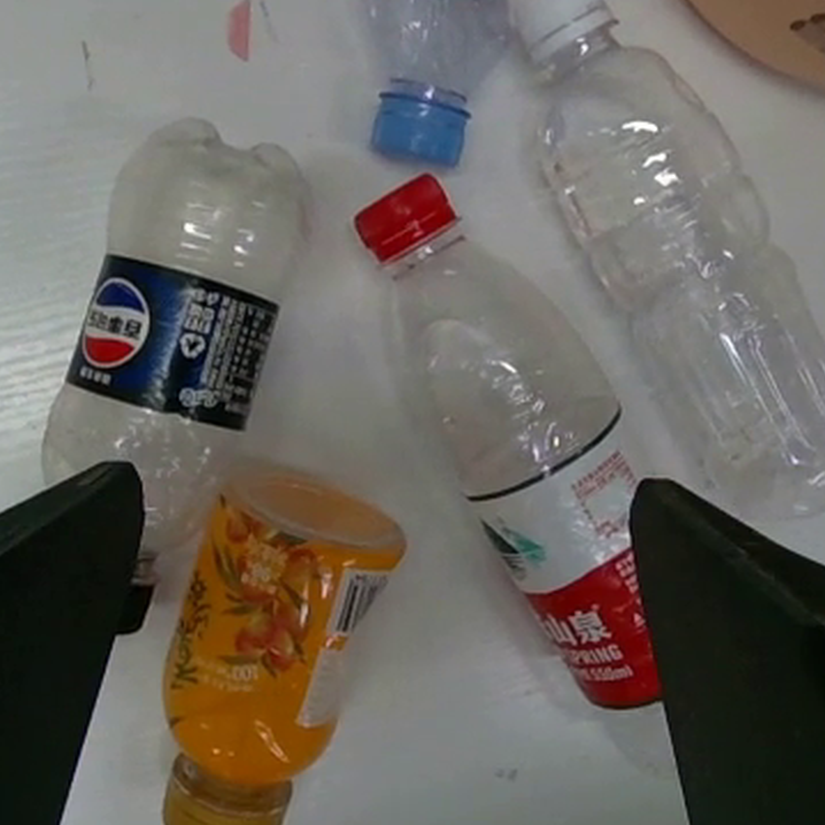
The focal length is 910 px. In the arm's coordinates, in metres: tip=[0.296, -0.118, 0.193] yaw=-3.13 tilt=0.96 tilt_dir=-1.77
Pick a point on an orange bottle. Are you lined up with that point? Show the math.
Orange bottle: at (297, 557)
Spot straight below the gripper: (261, 456)
Offset right in the picture ~ 0.004 m
Offset up in the picture ~ -0.026 m
Picture right, in the arm's axes = (cos(yaw), sin(yaw)) = (cos(-3.13), sin(-3.13)) = (-1.000, -0.012)
Picture up, in the arm's axes = (-sin(yaw), cos(yaw)) = (0.012, -1.000)
Move = offset right * picture right + offset up * picture up = 0.004 * (-1.000, -0.012) + (-0.026) * (0.012, -1.000) = (-0.004, 0.026) m
Goal = tip + move = (0.296, -0.118) + (-0.004, 0.026) = (0.292, -0.092) m
Distance to move = sqrt((-0.004)**2 + 0.026**2) = 0.026 m
Lined up (within 0.02 m)? 0.026 >= 0.02, so no
